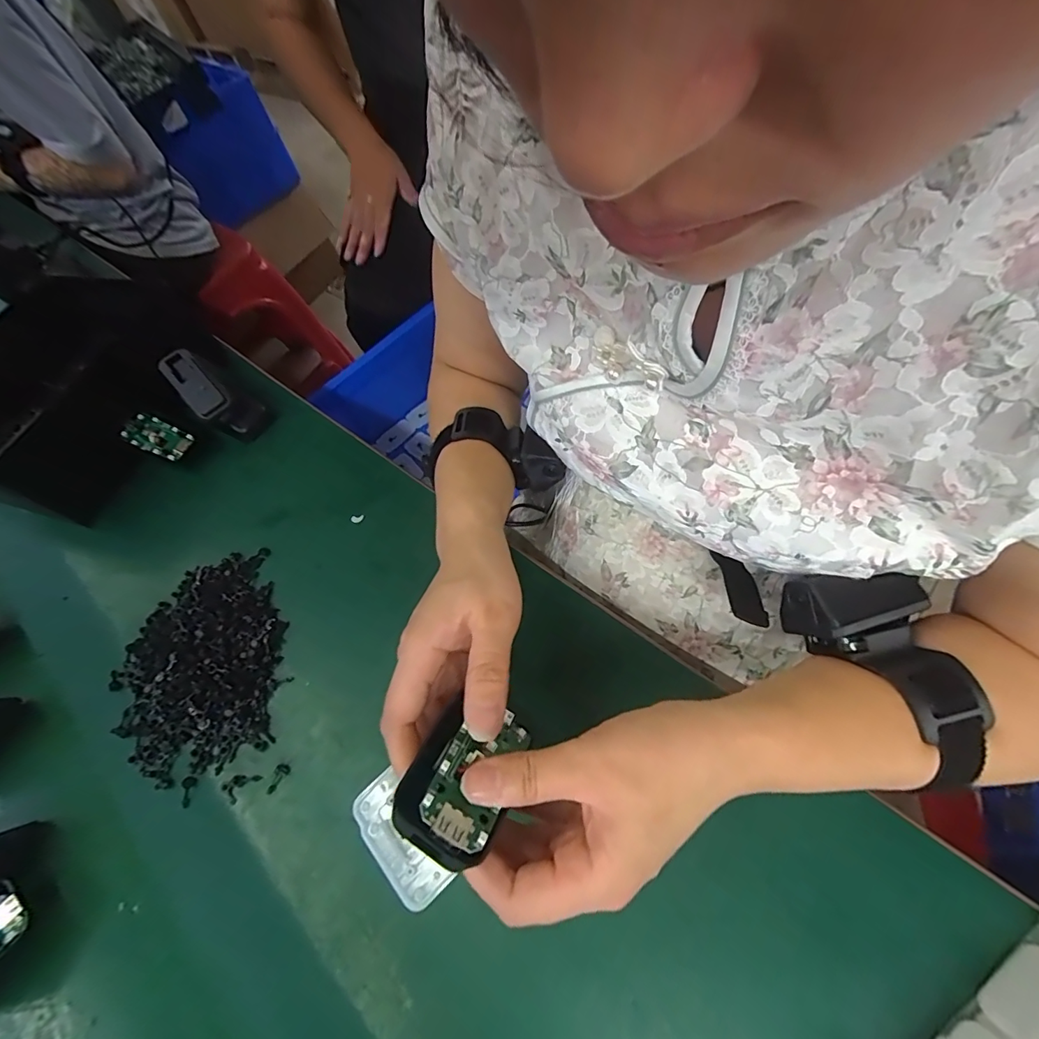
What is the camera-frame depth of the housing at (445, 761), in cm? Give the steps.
Opposite edges: (510, 710), (439, 865)
Real size parallel to the image plane ≈ 7.3 cm
Size in pixels = √((510 - 439)² + (865 - 710)²) = 170 px
Focal length ≈ 470 px
Depth = focal length × real size / size in pixels = 470 × 7.3 / 170 = 20.2 cm
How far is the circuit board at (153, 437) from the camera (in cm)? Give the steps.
Opposite edges: (126, 421), (188, 452)
Real size parallel to the image plane ≈ 6.7 cm
Size in pixels = √((188 - 126)² + (452 - 421)²) = 69 px
Depth = focal length × real size / size in pixels = 470 × 6.7 / 69 = 45.6 cm
